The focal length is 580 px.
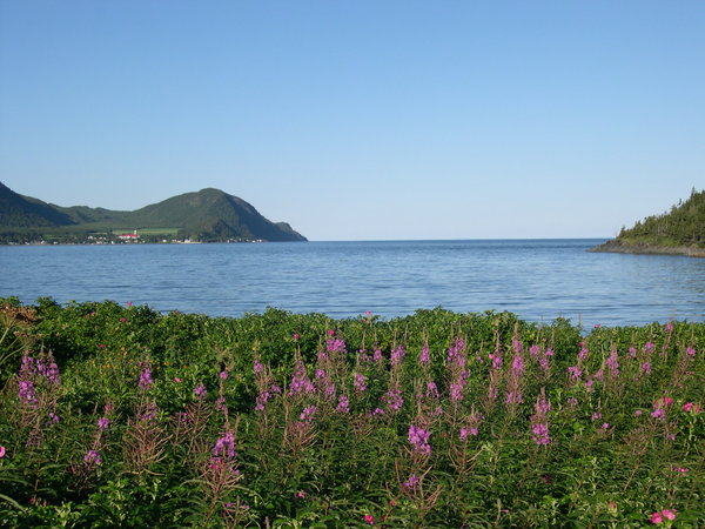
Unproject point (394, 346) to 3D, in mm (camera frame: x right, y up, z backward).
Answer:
(595, -1164, -8266)

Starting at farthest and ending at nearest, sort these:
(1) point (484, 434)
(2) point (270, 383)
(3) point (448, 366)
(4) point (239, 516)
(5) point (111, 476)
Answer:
(3) point (448, 366) → (2) point (270, 383) → (1) point (484, 434) → (5) point (111, 476) → (4) point (239, 516)

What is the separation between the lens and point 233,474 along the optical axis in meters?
3.57

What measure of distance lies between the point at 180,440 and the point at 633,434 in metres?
4.18

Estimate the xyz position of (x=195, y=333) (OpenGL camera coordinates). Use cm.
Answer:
(-311, -136, -1150)

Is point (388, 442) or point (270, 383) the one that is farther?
point (270, 383)

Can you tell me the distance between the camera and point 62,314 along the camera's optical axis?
1256cm

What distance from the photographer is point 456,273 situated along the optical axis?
2527 inches

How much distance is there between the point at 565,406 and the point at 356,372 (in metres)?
2.61

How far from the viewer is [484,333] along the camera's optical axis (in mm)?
10977

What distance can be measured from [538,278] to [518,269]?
46.6 ft

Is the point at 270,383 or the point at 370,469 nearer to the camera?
the point at 370,469

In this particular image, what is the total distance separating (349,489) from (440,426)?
1.24 meters

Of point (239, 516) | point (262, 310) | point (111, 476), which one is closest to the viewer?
point (239, 516)

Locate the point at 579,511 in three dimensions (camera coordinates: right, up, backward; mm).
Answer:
(1636, -1780, -4172)

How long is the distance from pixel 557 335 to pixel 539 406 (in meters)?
5.73

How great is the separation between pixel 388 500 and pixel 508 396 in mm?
2572

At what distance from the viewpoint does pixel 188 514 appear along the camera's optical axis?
4.07 meters

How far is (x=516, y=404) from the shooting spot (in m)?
6.04

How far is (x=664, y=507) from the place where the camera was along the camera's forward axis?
171 inches

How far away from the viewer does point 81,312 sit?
12.9m

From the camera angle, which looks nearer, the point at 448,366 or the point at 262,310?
the point at 448,366

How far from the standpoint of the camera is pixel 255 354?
8883 mm
